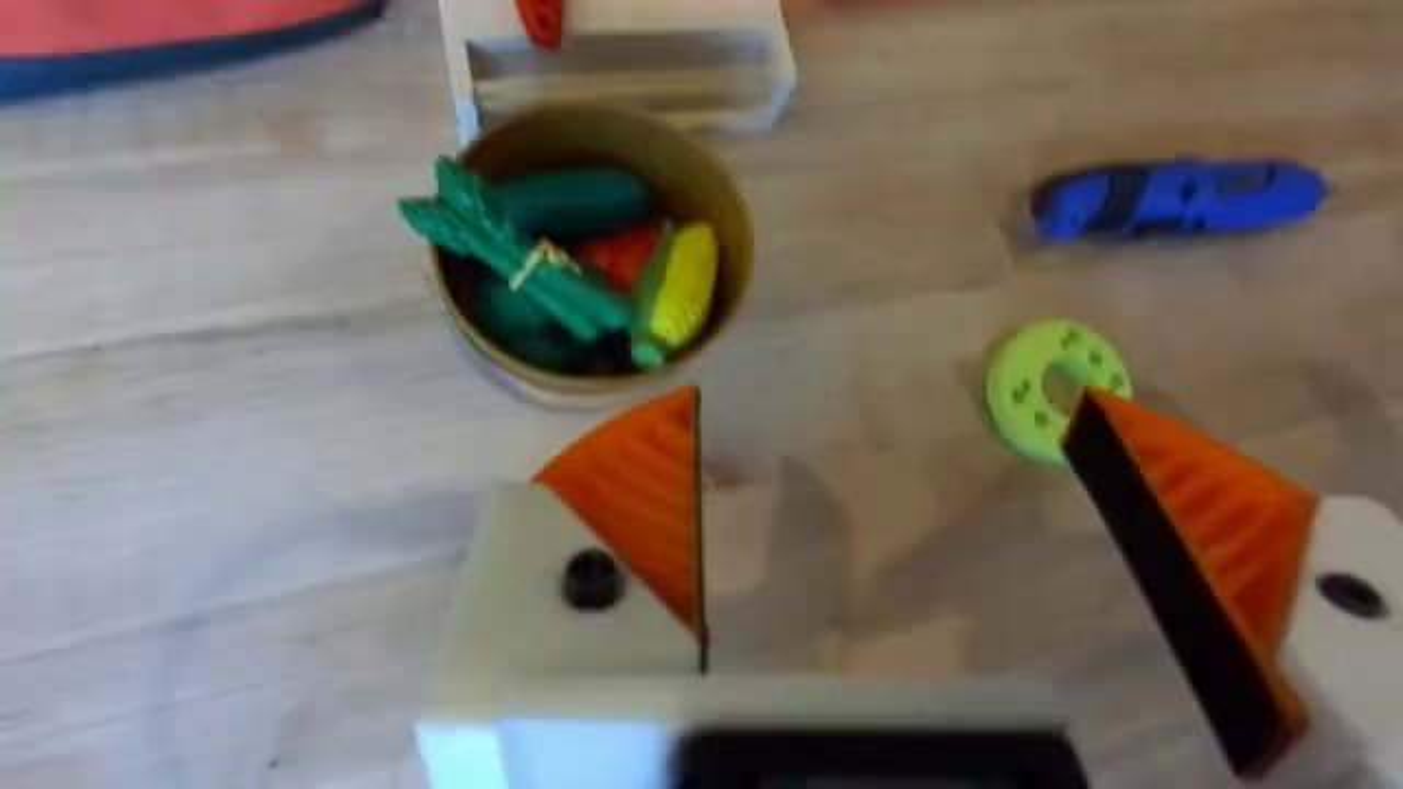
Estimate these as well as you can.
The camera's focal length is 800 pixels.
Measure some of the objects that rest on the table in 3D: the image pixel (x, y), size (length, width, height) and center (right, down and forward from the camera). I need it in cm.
1. brown bowl: [687, 180]; [14.0, 13.2, 10.0]; [-5.5, -5.5, 39.7] cm

